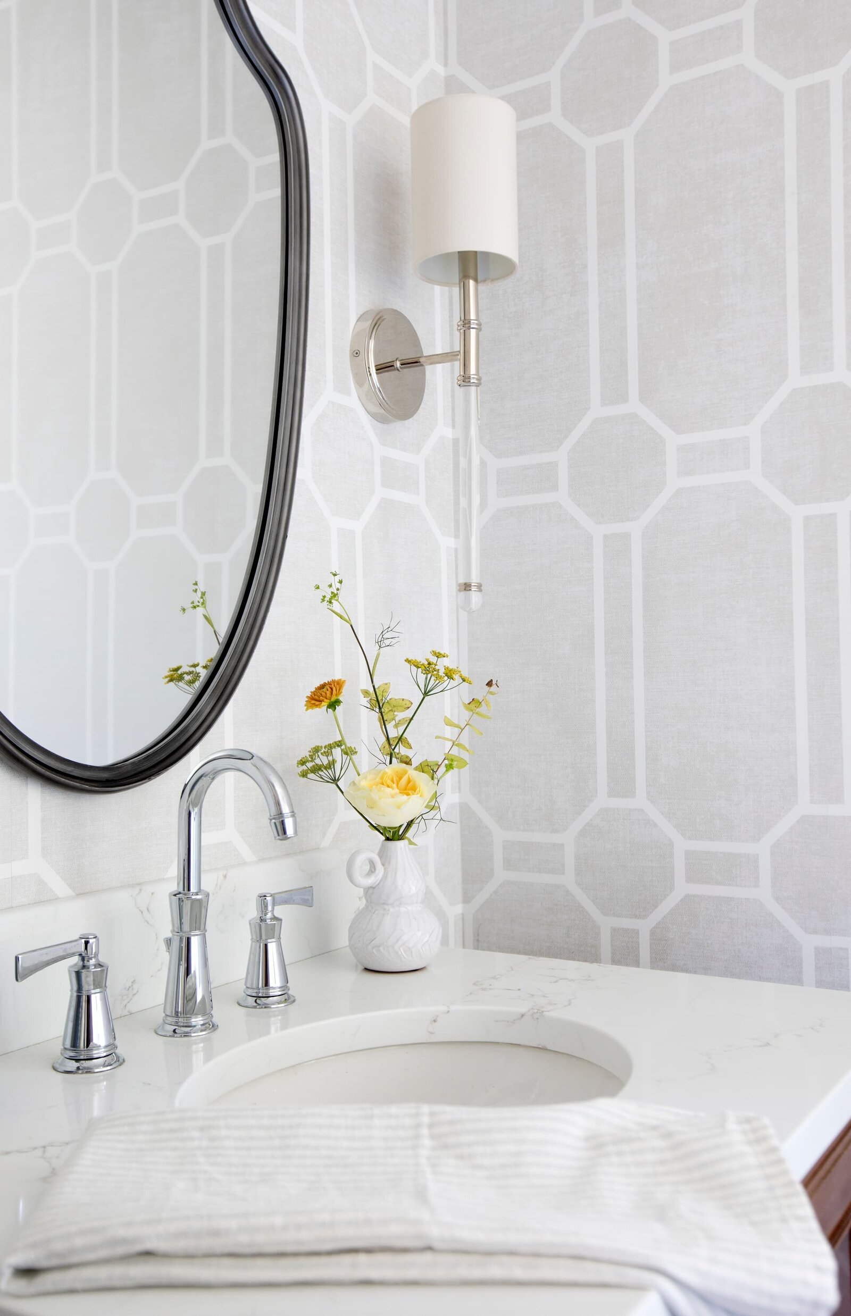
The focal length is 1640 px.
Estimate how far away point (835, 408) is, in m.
1.515
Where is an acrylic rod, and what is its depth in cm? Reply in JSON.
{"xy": [468, 500], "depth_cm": 157.6}
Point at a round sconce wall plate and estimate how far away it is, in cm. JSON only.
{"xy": [390, 382], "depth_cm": 162.1}
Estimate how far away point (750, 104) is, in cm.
156.7
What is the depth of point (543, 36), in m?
1.698
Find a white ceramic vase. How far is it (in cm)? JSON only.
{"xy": [391, 911], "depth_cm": 141.6}
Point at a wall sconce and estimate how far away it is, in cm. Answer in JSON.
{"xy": [448, 257], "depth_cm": 157.9}
